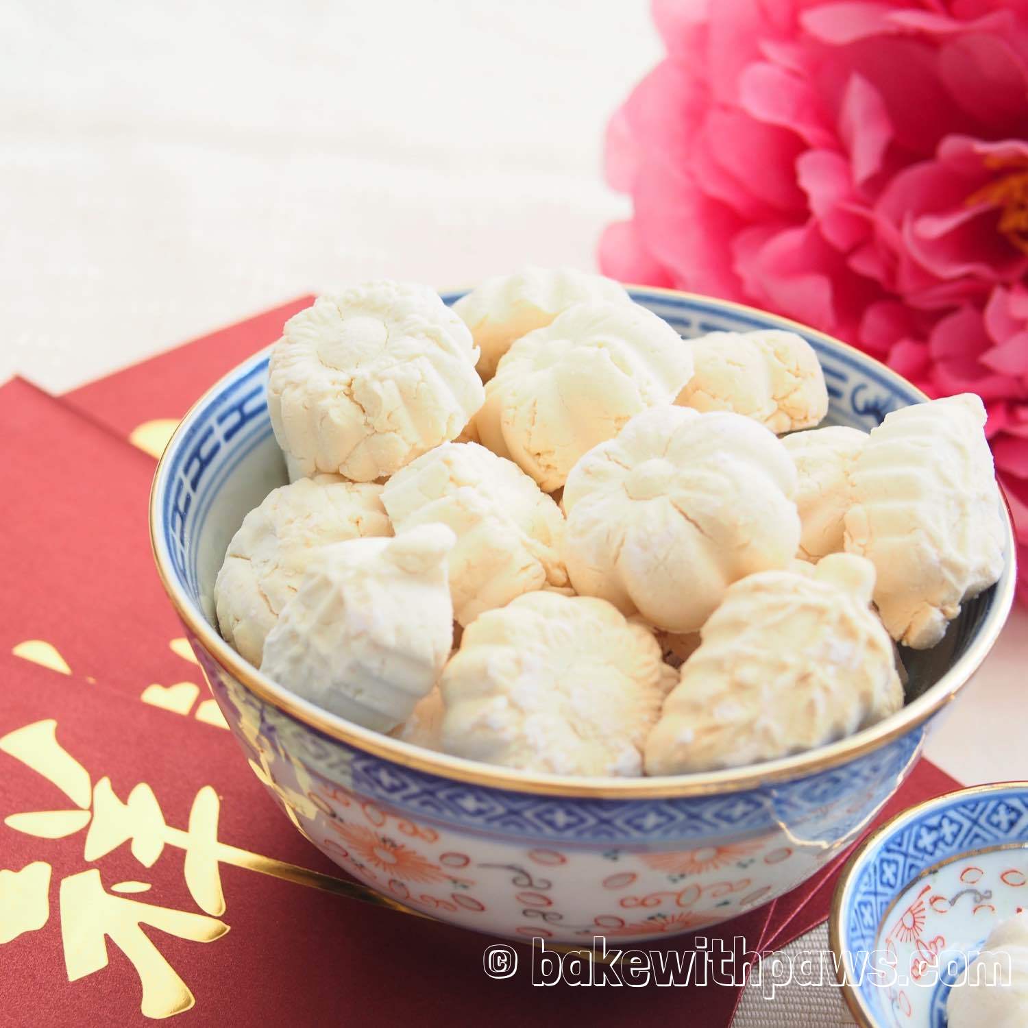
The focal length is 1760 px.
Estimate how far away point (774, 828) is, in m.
0.23
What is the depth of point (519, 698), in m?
0.23
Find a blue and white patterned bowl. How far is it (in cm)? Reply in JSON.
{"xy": [514, 812], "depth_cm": 22.2}
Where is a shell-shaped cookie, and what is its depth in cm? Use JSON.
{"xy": [779, 670], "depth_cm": 22.6}
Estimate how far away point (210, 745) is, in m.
0.31
